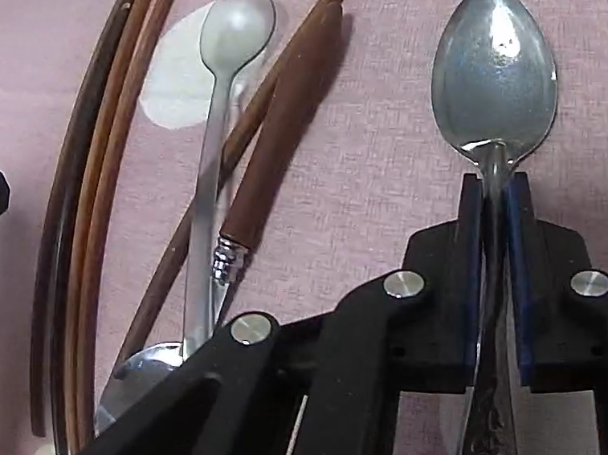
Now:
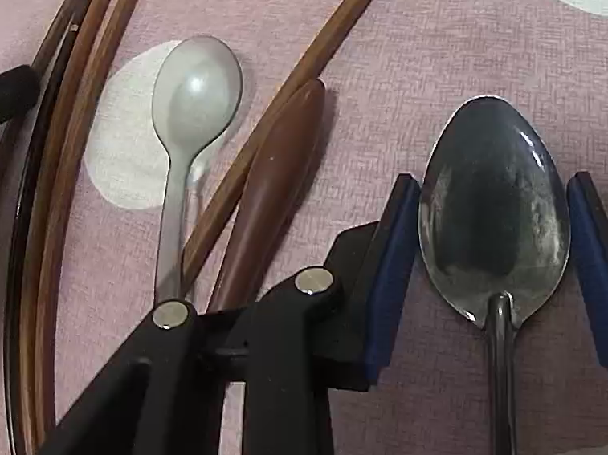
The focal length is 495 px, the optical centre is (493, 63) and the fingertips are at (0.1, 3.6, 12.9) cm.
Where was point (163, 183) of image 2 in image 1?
[209, 100]
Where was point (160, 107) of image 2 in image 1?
[207, 44]
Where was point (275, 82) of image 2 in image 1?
[303, 13]
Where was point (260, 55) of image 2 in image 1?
out of view
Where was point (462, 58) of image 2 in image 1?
out of view
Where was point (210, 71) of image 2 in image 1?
[249, 12]
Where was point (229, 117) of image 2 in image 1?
[264, 42]
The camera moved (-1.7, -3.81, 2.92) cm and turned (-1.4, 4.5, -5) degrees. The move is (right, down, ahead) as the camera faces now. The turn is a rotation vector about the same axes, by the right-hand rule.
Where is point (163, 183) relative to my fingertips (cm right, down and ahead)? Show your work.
In image 1: (209, 100)
Lens distortion: too large to triangulate
Depth ≈ 13.1 cm
Right of the camera ≈ -10.7 cm
Down from the camera ≈ 3.9 cm
Offset = (right, down, depth) - fingertips = (-10.7, 3.9, 13.1) - (0.1, 3.6, 12.9) = (-10.8, 0.3, 0.2) cm
If I closed now, would that point be between the fingertips? no
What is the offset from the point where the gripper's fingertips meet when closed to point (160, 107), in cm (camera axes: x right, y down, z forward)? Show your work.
In image 1: (207, 44)
Lens distortion: too large to triangulate
Depth ≈ 14.2 cm
Right of the camera ≈ -11.5 cm
Down from the camera ≈ 1.5 cm
Offset = (right, down, depth) - fingertips = (-11.5, 1.5, 14.2) - (0.1, 3.6, 12.9) = (-11.6, -2.1, 1.3) cm
If I closed now, would that point be between the fingertips? no
